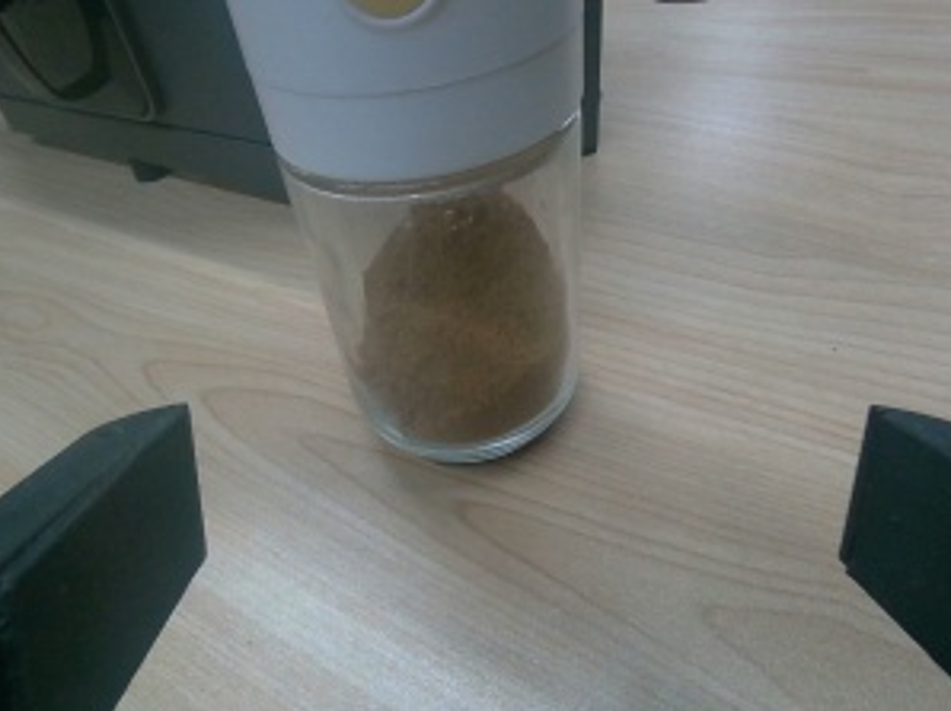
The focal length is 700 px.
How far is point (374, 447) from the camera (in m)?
0.17
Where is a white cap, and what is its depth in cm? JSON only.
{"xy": [410, 87], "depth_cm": 9.7}
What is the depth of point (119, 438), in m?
0.08
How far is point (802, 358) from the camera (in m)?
0.18
